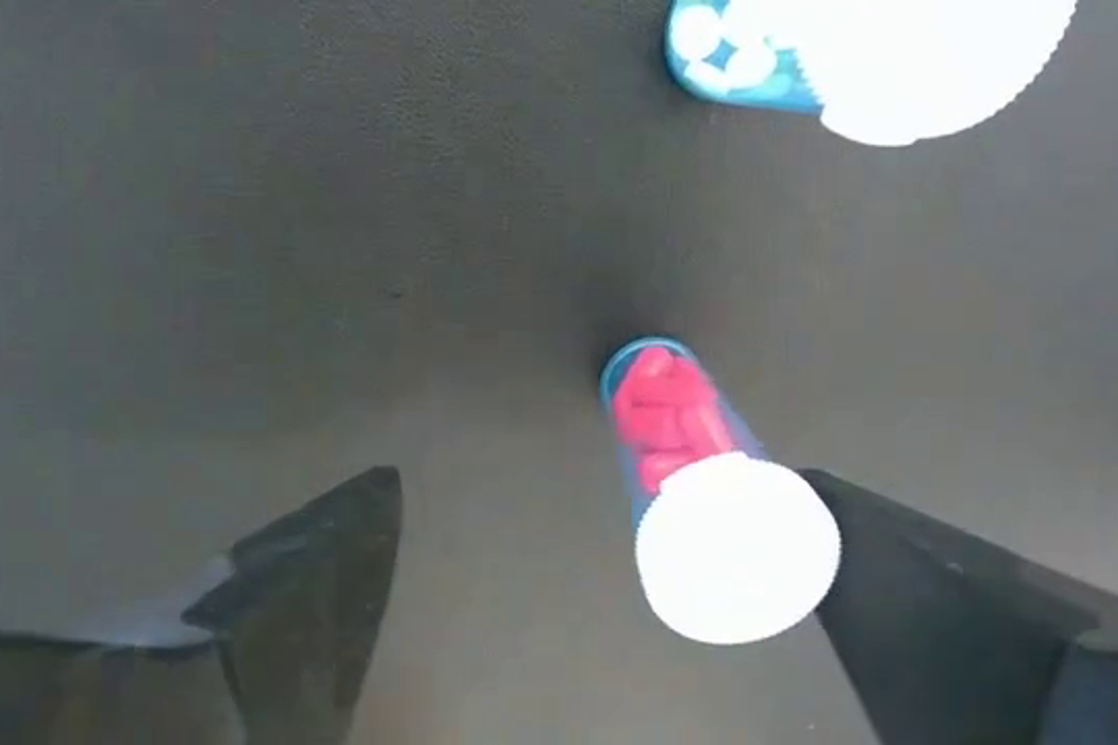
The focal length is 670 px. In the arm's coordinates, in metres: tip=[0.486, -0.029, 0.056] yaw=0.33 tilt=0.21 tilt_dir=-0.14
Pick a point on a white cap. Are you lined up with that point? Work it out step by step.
White cap: at (700, 497)
Going straight down, the gripper lands at: (599, 496)
Offset right in the picture ~ 0.007 m
Offset up in the picture ~ 0.014 m
Picture right, in the arm's axes = (cos(yaw), sin(yaw)) = (cos(0.33), sin(0.33)) = (0.946, 0.324)
Picture up, in the arm's axes = (-sin(yaw), cos(yaw)) = (-0.324, 0.946)
Move = offset right * picture right + offset up * picture up = 0.007 * (0.946, 0.324) + 0.014 * (-0.324, 0.946) = (0.002, 0.016) m
Goal = tip + move = (0.486, -0.029) + (0.002, 0.016) = (0.488, -0.013) m
Length of the move = sqrt(0.002**2 + 0.016**2) = 0.016 m
Lined up (within 0.02 m)? 0.016 < 0.02, so yes
